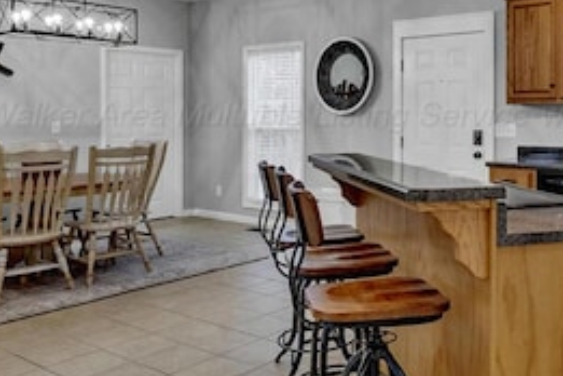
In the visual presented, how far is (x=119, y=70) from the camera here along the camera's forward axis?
758cm

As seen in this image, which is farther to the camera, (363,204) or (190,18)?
(190,18)

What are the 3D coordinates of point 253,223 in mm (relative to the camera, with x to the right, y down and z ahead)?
(-261, 374, 7493)

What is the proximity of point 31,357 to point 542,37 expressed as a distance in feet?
12.7

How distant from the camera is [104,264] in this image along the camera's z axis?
5.81 meters

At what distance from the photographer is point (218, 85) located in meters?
7.90

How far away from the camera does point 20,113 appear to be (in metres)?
6.90

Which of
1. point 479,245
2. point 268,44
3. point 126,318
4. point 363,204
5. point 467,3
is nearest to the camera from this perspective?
point 479,245

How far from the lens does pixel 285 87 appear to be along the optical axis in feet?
23.4

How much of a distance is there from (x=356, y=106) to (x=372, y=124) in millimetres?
226

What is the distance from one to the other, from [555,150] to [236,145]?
400 cm

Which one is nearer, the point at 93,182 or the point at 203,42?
the point at 93,182

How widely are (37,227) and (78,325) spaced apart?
1043 millimetres

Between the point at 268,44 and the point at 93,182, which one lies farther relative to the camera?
the point at 268,44

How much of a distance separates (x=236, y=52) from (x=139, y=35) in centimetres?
108

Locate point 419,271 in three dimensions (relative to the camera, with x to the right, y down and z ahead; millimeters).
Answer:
(562, 333, 2571)

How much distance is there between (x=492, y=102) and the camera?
5.13m

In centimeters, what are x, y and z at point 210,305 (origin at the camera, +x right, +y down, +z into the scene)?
(-42, 75, 453)

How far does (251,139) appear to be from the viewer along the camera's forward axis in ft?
25.0

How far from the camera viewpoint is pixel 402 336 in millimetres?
2820

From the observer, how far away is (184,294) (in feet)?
15.9

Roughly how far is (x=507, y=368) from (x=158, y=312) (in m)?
2.93

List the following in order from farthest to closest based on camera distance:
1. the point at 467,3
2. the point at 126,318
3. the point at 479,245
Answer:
the point at 467,3
the point at 126,318
the point at 479,245
